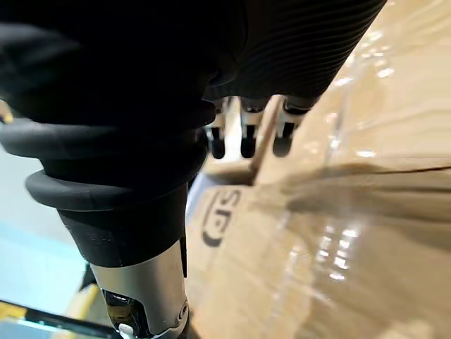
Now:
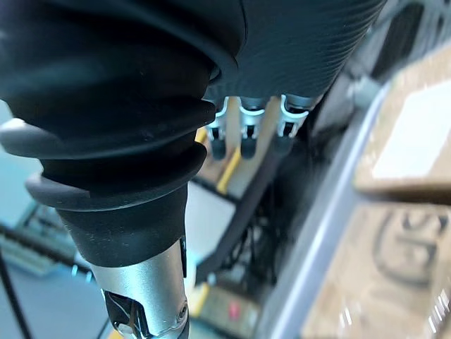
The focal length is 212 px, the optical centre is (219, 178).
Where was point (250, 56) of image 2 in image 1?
on the gripper
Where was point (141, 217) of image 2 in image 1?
on the gripper
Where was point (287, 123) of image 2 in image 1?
on the gripper
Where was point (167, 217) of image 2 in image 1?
on the gripper
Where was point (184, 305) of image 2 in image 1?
on the gripper
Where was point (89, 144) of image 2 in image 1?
on the gripper
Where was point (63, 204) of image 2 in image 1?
on the gripper
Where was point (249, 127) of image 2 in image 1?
on the gripper
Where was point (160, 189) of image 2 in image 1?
on the gripper
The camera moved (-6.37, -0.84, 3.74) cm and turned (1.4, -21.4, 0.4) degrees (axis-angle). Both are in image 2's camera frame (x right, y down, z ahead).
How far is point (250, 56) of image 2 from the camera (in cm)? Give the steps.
Same point in image 1: it moves with the camera, so can't triangulate
Estimated depth ≈ 7.5 cm
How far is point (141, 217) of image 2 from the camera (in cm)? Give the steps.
Same point in image 1: it moves with the camera, so can't triangulate
Estimated depth ≈ 6.7 cm
